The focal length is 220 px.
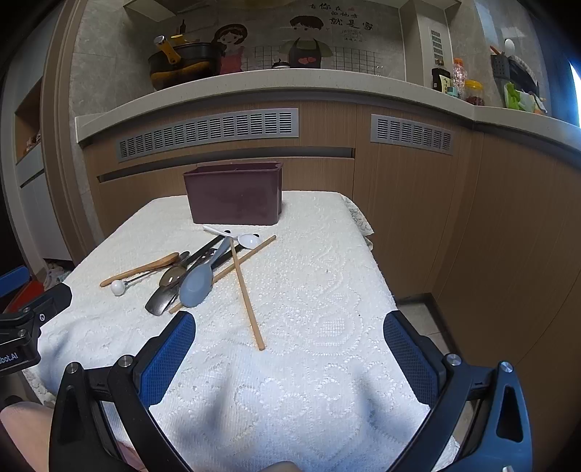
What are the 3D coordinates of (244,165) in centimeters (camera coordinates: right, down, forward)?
(-9.1, -16.4, 42.7)

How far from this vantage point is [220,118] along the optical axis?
1.636ft

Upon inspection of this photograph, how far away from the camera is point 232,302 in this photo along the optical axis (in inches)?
9.62

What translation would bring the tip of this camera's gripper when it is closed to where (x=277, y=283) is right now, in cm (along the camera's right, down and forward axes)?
(-1.5, 0.9, 14.2)

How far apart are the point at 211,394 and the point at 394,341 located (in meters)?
0.148

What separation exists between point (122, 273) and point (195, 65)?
0.737m

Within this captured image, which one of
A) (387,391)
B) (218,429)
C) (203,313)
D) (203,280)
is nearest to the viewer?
(218,429)

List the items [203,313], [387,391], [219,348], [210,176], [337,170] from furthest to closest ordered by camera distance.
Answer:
1. [337,170]
2. [210,176]
3. [203,313]
4. [219,348]
5. [387,391]

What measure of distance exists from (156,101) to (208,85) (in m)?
0.162

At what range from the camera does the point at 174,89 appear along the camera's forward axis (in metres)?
0.426

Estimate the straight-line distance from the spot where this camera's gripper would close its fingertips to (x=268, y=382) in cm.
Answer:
8.4

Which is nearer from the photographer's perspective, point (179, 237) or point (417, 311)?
point (179, 237)

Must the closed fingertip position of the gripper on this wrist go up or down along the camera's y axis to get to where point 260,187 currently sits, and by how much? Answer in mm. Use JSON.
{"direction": "up", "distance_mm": 137}

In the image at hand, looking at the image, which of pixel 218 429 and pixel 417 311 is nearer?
pixel 218 429

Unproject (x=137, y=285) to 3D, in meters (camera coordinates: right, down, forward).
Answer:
(-0.216, 0.055, 0.261)

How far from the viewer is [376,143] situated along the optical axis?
1.716 feet

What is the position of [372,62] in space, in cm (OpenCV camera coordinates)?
(42.2, -92.9, 78.4)

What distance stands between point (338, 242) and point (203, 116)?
1.584ft

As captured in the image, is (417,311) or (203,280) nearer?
(203,280)

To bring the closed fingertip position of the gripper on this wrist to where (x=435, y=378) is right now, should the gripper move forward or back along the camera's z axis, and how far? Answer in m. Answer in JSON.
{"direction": "back", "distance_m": 0.074}

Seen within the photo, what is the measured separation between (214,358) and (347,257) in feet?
0.735

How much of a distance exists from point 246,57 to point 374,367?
1253 millimetres

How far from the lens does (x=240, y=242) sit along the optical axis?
13.61 inches

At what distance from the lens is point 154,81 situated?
1.835 feet

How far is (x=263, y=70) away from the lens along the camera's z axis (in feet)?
1.360

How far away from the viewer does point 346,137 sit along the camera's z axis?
0.520 m

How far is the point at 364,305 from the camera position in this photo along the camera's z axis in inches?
9.22
